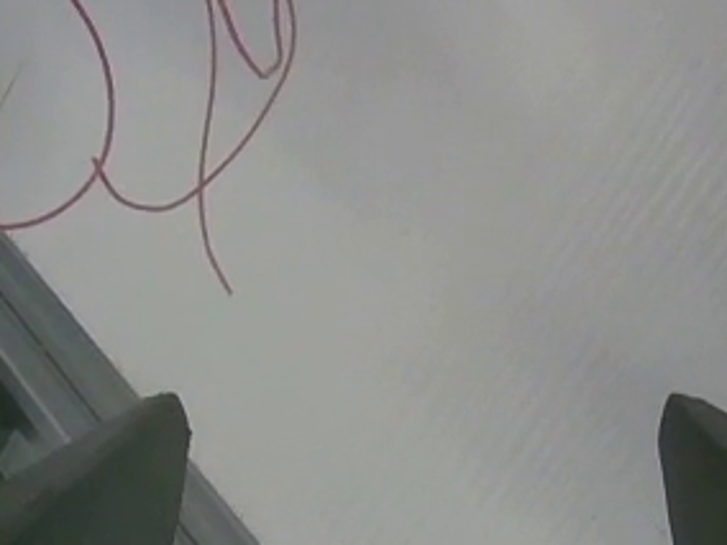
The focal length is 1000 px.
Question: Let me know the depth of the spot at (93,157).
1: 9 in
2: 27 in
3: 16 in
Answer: 3: 16 in

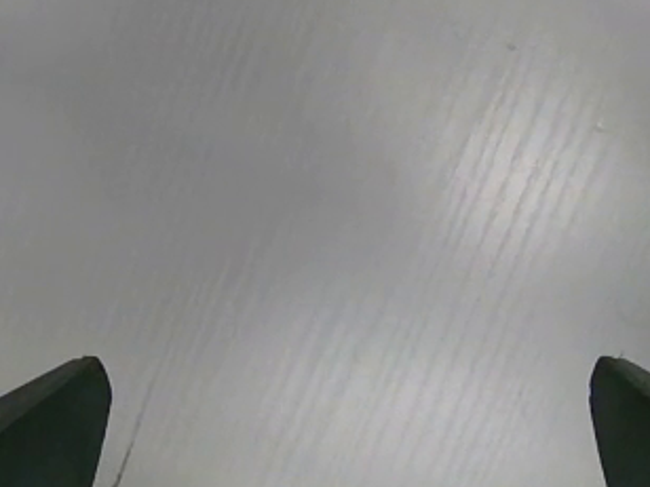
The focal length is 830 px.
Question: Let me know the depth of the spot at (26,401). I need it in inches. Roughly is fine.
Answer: 5 in.

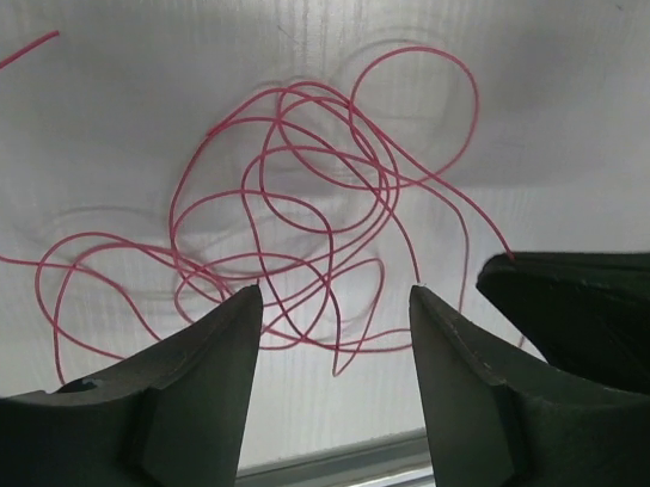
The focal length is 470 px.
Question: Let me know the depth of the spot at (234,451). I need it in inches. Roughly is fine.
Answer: 4 in.

